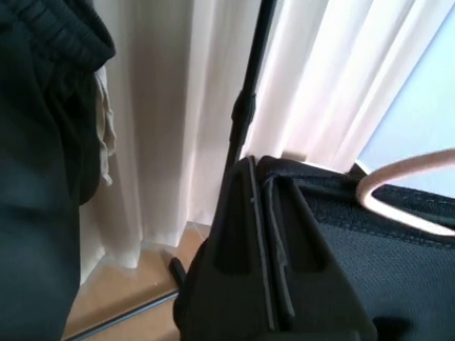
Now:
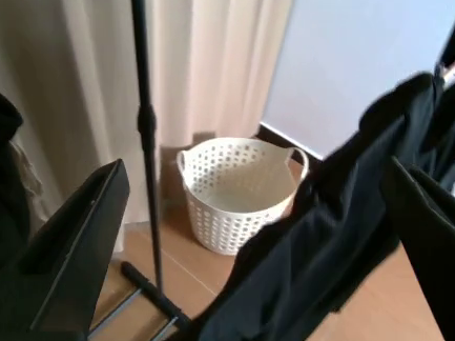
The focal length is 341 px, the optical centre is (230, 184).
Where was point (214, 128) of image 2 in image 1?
[307, 152]
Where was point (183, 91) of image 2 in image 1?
[287, 100]
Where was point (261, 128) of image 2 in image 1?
[353, 166]
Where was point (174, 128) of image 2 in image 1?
[267, 137]
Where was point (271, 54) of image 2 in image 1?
[391, 89]
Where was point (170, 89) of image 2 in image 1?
[275, 96]
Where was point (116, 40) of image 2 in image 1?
[236, 28]
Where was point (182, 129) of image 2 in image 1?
[274, 140]
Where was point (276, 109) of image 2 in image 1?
[377, 150]
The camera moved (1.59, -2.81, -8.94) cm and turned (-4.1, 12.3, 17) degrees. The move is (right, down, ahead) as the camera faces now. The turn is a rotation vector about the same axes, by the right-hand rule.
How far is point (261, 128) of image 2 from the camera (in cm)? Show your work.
In image 1: (353, 166)
Lens distortion: small
Corrected for the turn = (353, 166) rotated by (4.1, -12.3, -17) degrees = (263, 120)
Disparity in y = 120 − 128 = -8 px, too small to triangulate
Estimated depth ≈ 184.3 cm
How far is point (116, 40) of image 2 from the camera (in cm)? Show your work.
In image 1: (236, 28)
Lens distortion: small
Corrected for the turn = (236, 28) rotated by (4.1, -12.3, -17) degrees = (108, 8)
Disparity in y = 8 − 40 = -32 px
Pixels from centre = 8 − 184 = -176 px
Depth = (focal length × move down − pixels from centre × move ahead) ÷ disparity = (341 × (-2.81) − (-176) × (-8.94)) ÷ (-32) = (-958.21 − 1573.44) ÷ (-32) = -2531.65 ÷ (-32) = 79.1 cm
